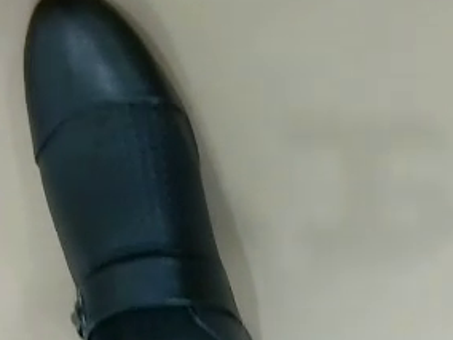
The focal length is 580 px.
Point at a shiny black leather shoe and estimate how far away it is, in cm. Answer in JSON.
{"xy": [158, 321], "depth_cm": 23.8}
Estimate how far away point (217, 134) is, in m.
0.311
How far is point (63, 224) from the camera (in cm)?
27.9
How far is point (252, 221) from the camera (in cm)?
32.7
